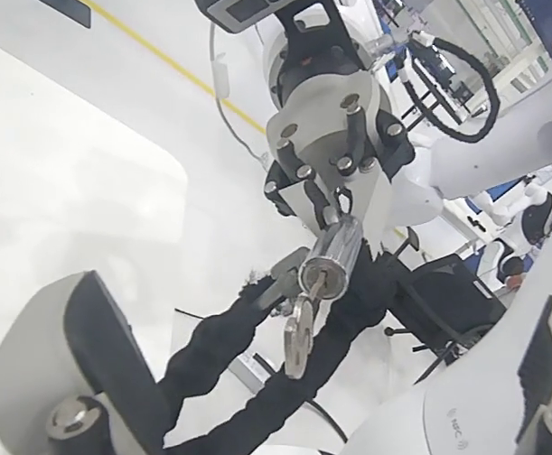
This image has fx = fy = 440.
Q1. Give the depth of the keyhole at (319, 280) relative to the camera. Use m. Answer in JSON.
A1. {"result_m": 0.16}

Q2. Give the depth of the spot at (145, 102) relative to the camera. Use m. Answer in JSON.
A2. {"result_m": 2.32}

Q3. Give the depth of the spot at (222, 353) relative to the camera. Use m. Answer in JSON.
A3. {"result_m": 0.22}

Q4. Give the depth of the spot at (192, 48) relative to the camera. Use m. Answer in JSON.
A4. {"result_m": 3.19}

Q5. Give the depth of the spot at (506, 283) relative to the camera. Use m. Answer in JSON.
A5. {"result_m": 2.41}

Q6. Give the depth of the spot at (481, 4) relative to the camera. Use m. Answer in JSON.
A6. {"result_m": 5.53}

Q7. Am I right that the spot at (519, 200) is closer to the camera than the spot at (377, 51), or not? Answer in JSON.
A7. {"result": false}

